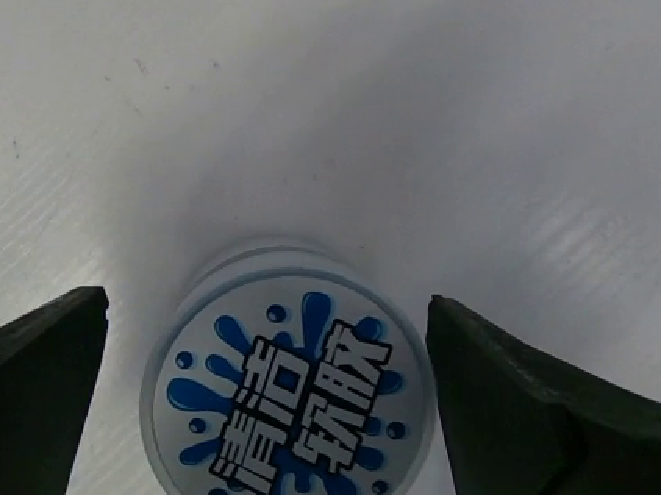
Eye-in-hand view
The round tape roll at (288, 413) appears at a camera distance of 13.0 cm.
The distance between the lens and the spot at pixel (599, 14) is 20.4 cm.
The distance from the camera to the spot at pixel (399, 466) is 13.5 cm.
The camera sees the spot at pixel (550, 250) at a depth of 20.9 cm.
From the viewpoint of this photo, the spot at pixel (572, 172) is 20.8 cm away.
The z-distance from the camera to the spot at pixel (22, 241) is 18.5 cm.
The depth of the spot at pixel (169, 7) is 18.5 cm.
The range from the camera to the spot at pixel (603, 370) is 21.6 cm.
